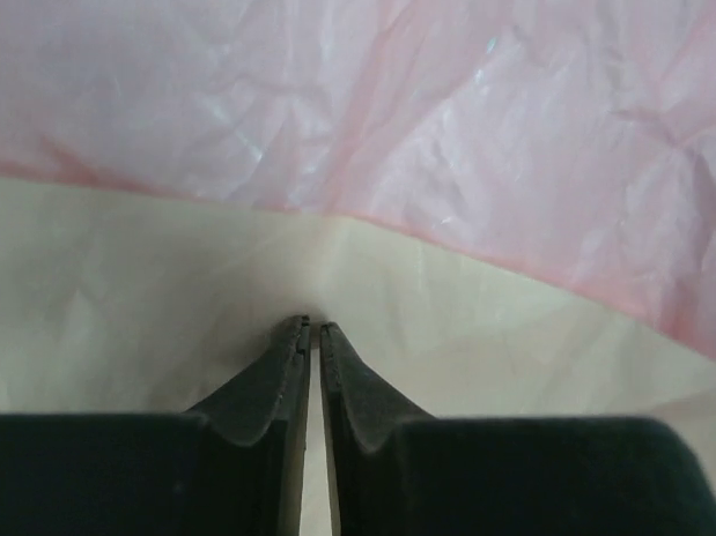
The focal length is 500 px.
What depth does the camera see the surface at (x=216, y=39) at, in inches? 4.0in from the camera.
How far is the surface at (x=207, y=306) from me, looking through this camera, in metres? It's about 0.127m away.
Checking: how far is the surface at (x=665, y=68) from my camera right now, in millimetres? 158mm or so.
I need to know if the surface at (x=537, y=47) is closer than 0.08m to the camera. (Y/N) N.
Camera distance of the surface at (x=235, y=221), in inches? Depth: 4.9in.
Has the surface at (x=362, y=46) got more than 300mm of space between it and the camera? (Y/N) N.
